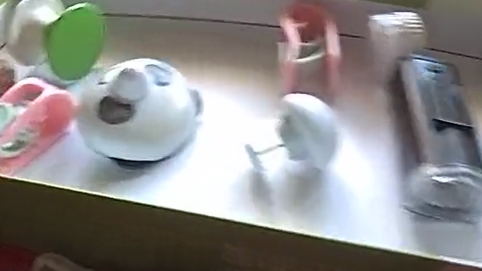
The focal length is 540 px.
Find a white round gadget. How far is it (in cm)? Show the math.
Pixel: (141, 111)
Edges: (102, 73), (174, 153)
Apparent size = sqrt((174 - 102)**2 + (153 - 73)**2) = 108 px
True size ~ 3.8 cm
Distance = focal length * true size / apparent size = 540 * 3.8 / 108 = 19.0 cm
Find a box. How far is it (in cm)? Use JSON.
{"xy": [301, 242], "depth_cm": 12.0}
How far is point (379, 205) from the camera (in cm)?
16.6
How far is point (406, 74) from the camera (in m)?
0.180
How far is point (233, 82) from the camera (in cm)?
21.2
